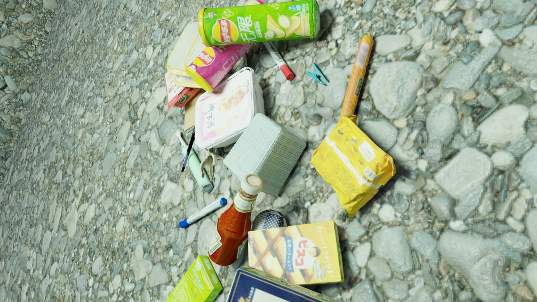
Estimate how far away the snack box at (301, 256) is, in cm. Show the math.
Edges: (248, 252), (341, 252)
Physical size ≈ 14.0 cm
Size in the image = 341 - 248 = 93 px
Focal length ≈ 380 px
Depth = focal length * physical size / size in the image = 380 * 14.0 / 93 = 57.2 cm
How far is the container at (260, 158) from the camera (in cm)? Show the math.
Edges: (273, 120), (240, 179)
Physical size ≈ 12.1 cm
Size in the image = sqrt((273 - 240)^2 + (179 - 120)^2) = 68 px
Depth = focal length * physical size / size in the image = 380 * 12.1 / 68 = 67.6 cm
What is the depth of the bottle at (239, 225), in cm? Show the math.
Edges: (252, 174), (219, 265)
Physical size ≈ 16.5 cm
Size in the image = sqrt((252 - 219)^2 + (265 - 174)^2) = 97 px
Depth = focal length * physical size / size in the image = 380 * 16.5 / 97 = 64.6 cm
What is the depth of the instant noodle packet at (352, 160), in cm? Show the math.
Edges: (324, 138), (376, 193)
Physical size ≈ 11.3 cm
Size in the image = sqrt((376 - 324)^2 + (193 - 138)^2) = 76 px
Depth = focal length * physical size / size in the image = 380 * 11.3 / 76 = 56.5 cm
